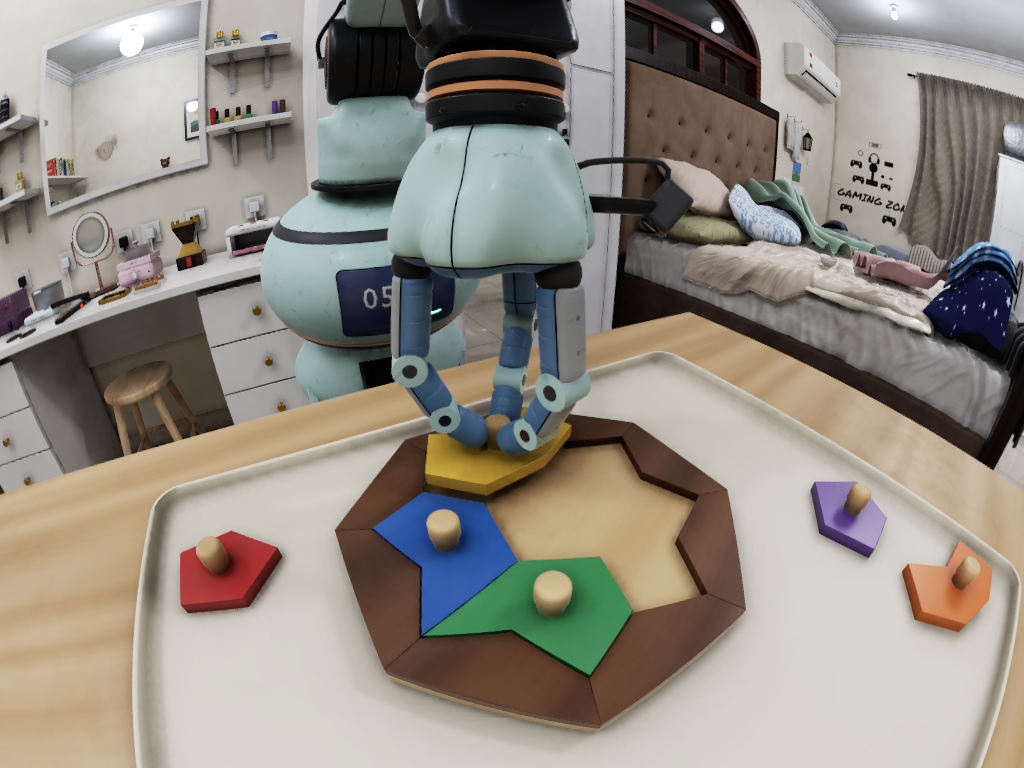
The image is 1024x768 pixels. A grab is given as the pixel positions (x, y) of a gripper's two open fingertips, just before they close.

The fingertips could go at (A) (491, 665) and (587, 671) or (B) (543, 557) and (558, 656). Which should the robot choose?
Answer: B

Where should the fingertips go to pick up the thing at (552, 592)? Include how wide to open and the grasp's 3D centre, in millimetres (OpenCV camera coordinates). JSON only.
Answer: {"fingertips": [[507, 597], [593, 608]], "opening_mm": 35, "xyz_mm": [15, 89, 156]}

